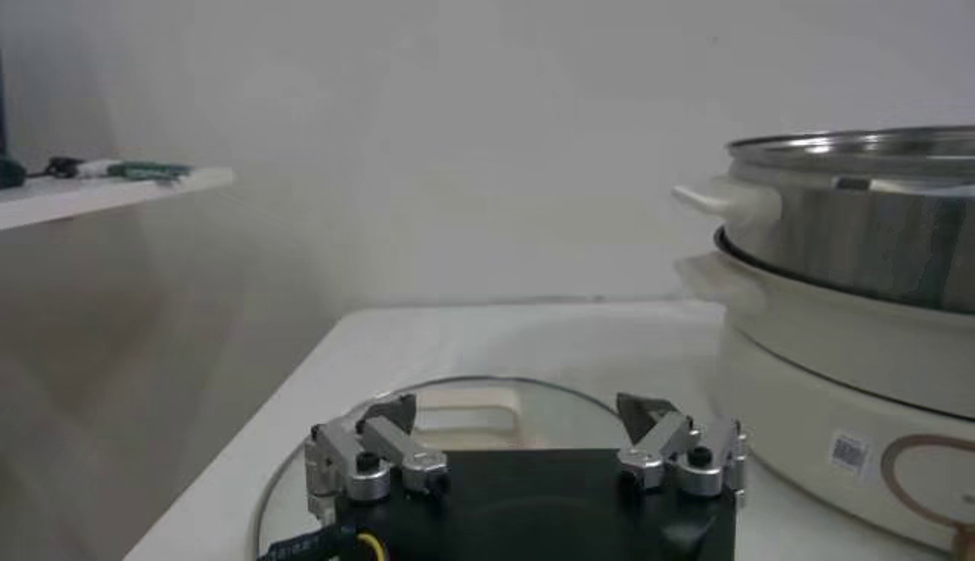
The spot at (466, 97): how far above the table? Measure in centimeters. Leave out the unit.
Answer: 27
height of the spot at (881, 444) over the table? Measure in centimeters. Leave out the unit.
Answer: 7
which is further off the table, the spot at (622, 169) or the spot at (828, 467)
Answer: spot at (622, 169)
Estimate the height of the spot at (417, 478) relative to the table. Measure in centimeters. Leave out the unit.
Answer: 16
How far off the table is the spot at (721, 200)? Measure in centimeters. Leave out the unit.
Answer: 19
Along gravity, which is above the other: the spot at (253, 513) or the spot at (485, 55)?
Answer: spot at (485, 55)
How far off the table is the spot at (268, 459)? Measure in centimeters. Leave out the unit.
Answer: 0
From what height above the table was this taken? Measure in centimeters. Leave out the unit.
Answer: 25
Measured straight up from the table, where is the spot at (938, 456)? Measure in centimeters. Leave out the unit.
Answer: 7
